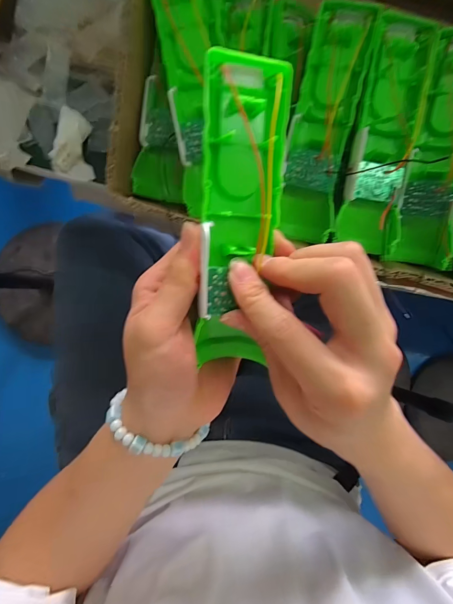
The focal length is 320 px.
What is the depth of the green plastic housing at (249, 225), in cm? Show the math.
Opposite edges: (249, 52), (231, 357)
True span: about 16.2 cm
Span in pixels = sqrt((249 - 231)^2 + (357 - 52)^2) = 306 px
Depth = focal length * true span / span in pixels = 320 * 16.2 / 306 = 16.9 cm
